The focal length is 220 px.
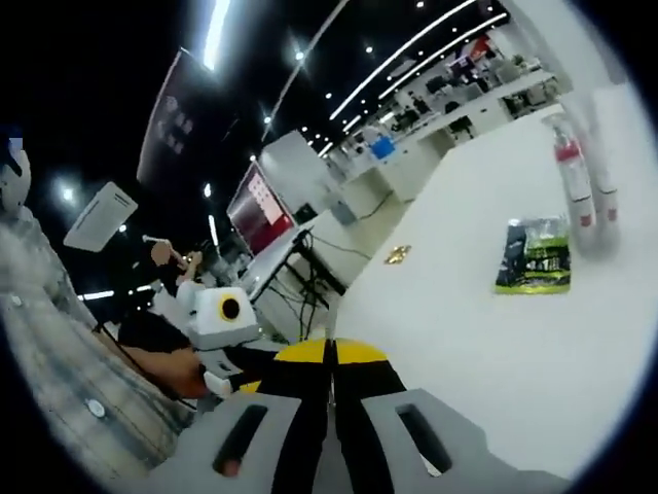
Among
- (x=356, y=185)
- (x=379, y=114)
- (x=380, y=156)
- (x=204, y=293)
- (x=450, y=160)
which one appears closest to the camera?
(x=204, y=293)

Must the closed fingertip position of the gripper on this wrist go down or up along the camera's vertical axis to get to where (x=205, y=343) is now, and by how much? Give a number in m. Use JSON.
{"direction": "down", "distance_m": 0.044}

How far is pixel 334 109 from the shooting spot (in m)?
5.065

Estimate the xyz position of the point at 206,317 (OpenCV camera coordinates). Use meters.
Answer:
(-0.125, 0.073, 0.182)

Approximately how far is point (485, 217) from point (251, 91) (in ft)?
12.199

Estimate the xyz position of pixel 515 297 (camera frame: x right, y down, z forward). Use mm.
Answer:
(233, 69, 196)

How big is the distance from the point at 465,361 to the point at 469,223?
12.02 inches

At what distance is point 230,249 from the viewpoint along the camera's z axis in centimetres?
465.7

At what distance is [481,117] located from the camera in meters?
1.557

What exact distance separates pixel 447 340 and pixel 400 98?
6042 millimetres

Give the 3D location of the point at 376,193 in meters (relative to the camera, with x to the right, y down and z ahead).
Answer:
(0.855, -0.942, 3.992)

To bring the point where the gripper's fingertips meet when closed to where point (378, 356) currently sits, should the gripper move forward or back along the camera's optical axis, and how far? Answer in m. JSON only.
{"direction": "back", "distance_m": 0.038}

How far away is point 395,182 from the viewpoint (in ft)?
10.223

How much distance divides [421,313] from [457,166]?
0.657 m

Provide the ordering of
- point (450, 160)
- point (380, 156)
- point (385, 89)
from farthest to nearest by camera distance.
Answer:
point (385, 89), point (380, 156), point (450, 160)

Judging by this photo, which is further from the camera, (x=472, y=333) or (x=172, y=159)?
(x=172, y=159)

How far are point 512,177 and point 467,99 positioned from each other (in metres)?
4.150

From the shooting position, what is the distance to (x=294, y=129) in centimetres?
504.2

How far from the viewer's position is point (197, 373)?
0.180 m

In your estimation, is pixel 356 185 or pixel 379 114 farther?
pixel 379 114

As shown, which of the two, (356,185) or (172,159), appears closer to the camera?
(172,159)

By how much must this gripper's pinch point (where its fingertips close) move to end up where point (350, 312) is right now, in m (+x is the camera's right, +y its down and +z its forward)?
(0.029, 0.095, 0.335)

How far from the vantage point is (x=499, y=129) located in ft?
2.168

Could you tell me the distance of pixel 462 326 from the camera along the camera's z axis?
0.235 m

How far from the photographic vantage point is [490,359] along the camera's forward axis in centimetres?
16.6

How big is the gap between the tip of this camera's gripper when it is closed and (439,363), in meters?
0.177

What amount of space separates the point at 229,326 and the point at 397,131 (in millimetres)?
6074
